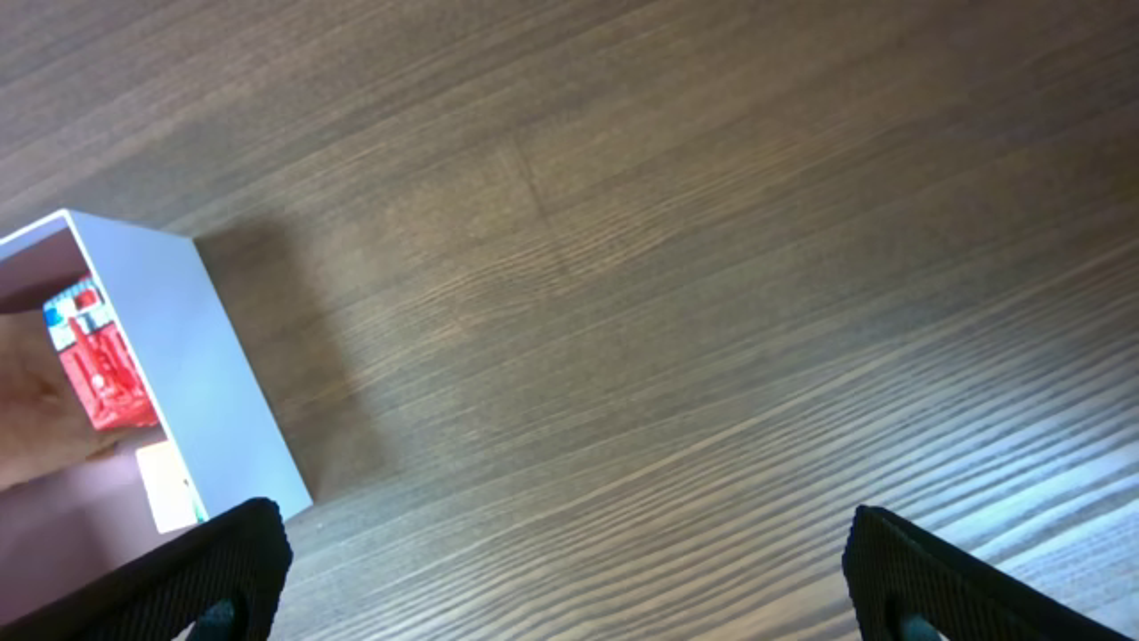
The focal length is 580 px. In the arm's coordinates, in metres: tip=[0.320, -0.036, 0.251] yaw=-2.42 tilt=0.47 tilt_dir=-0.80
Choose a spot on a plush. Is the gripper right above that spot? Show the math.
Plush: at (48, 437)
Going straight down, the gripper lands at: (576, 390)
Gap right in the picture ≈ -0.286 m
Gap up in the picture ≈ -0.023 m
Picture right, in the arm's axes = (cos(yaw), sin(yaw)) = (cos(-2.42), sin(-2.42)) = (-0.751, -0.661)
Picture up, in the arm's axes = (-sin(yaw), cos(yaw)) = (0.661, -0.751)
Move = gap right × picture right + gap up × picture up = -0.286 × (-0.751, -0.661) + (-0.023) × (0.661, -0.751) = (0.200, 0.206) m
New position = tip + move = (0.320, -0.036) + (0.200, 0.206) = (0.520, 0.170) m
Length of the move = √(0.200² + 0.206²) = 0.287 m
Lined up (within 0.02 m)? 0.287 ≥ 0.02, so no
